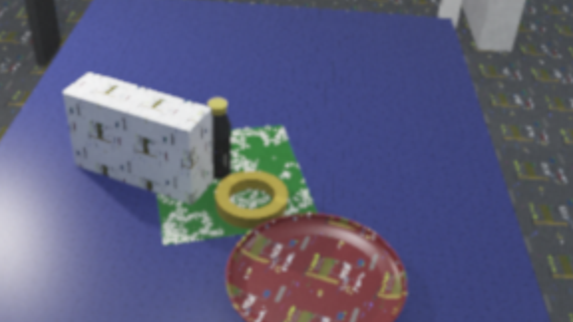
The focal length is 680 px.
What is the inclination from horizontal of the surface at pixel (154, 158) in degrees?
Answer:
about 90 deg
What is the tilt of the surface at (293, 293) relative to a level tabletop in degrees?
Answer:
about 0 deg
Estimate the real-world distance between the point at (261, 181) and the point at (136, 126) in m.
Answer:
about 0.223 m
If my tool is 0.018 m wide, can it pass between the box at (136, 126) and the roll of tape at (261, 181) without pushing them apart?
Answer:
yes
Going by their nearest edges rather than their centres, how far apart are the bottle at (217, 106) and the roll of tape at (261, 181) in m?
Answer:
about 0.022 m
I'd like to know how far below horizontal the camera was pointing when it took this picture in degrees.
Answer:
about 38 deg
